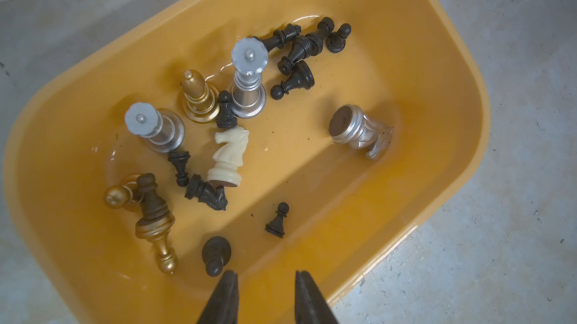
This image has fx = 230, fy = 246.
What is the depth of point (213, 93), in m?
0.161
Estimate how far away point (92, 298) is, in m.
0.112
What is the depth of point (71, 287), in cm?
10.5
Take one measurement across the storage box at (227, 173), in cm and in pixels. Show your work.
Real size ≈ 24.1 cm
Edge pixels: (52, 283), (456, 31)
Size in the image = √((456 - 52)² + (283 - 31)²) = 476 px
